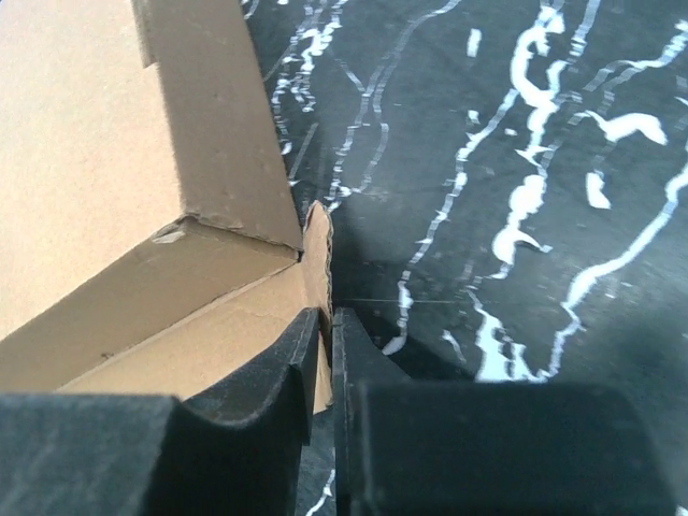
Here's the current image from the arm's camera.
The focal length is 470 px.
camera to point (461, 277) distance pls
I need it in millimeters. Tell me briefly.
Answer: It's 153 millimetres away.
camera to point (53, 255) distance pls
I need it in millimeters. Tell me briefly.
Answer: It's 169 millimetres away.
camera to point (110, 286) distance pls
I need it in millimeters. Tell me briefly.
Answer: It's 162 millimetres away.
camera to point (124, 213) distance pls
I need it in millimeters. Tell me briefly.
Answer: It's 149 millimetres away.
camera to point (438, 272) distance pls
I need it in millimeters. Tell me briefly.
Answer: It's 158 millimetres away.
camera to point (418, 182) distance pls
I need it in millimeters. Tell me briefly.
Answer: It's 167 millimetres away.
